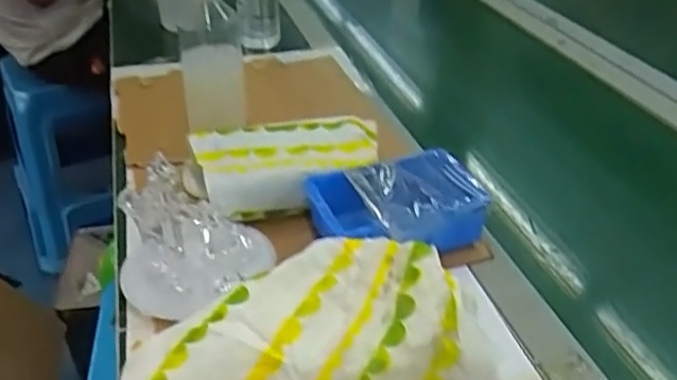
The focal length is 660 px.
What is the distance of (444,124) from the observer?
1.734 m

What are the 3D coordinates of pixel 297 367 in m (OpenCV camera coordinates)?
(-0.027, 0.119, 0.442)

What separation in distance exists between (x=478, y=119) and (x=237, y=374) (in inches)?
53.33

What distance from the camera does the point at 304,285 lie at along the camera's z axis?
0.507 m

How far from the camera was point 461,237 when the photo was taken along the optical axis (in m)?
0.585

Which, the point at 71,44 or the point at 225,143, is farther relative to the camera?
the point at 71,44

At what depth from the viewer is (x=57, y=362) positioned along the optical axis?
121.7 cm

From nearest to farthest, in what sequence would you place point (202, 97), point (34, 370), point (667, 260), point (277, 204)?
point (277, 204)
point (202, 97)
point (34, 370)
point (667, 260)

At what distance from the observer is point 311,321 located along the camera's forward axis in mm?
470

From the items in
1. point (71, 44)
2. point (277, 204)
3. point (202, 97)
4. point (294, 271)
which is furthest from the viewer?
point (71, 44)

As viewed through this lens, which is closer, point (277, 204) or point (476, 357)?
point (476, 357)

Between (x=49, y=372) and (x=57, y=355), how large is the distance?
0.129ft

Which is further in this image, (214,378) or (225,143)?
(225,143)

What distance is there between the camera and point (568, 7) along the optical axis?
1.660 metres

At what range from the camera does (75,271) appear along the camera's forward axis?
1388 mm

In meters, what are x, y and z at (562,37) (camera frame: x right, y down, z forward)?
(0.353, -0.239, 1.041)

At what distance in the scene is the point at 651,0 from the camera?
4.766 feet

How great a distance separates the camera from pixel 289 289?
50.9cm

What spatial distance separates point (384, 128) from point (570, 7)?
1000 millimetres

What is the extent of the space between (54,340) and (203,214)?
2.783 feet

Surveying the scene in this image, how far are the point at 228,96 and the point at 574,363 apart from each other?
687mm

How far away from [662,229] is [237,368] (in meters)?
1.439

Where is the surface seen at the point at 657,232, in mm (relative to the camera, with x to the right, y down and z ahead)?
(786, 106, 1631)
